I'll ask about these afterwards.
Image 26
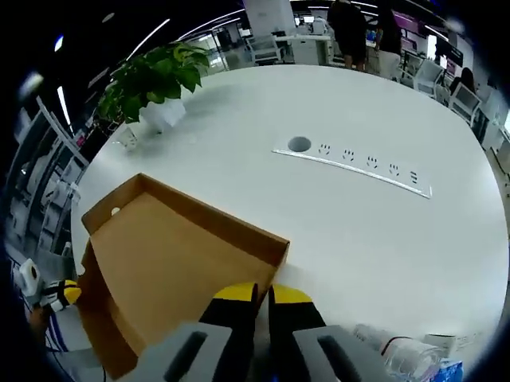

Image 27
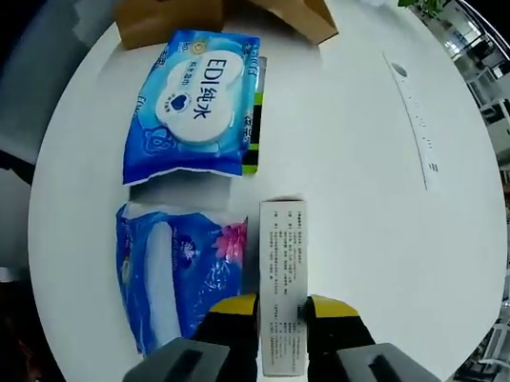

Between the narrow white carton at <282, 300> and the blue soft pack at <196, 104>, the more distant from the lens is the blue soft pack.
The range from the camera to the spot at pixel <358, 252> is 0.178 meters.
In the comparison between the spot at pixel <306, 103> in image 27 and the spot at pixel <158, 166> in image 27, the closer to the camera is the spot at pixel <158, 166> in image 27.
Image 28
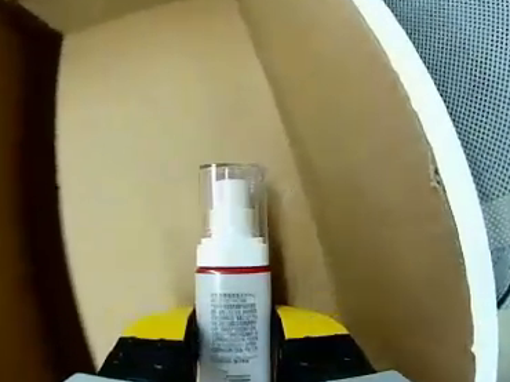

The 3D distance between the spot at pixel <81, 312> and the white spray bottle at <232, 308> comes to 0.082 meters.
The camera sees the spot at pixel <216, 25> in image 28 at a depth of 0.157 meters.
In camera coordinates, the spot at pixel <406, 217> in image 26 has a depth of 0.175 meters.
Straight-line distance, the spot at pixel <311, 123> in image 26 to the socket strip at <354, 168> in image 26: 0.143 meters.
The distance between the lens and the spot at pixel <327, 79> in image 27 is 0.226 meters.
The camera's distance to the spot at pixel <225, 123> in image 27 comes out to 0.155 meters.
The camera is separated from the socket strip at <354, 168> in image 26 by 0.232 meters.
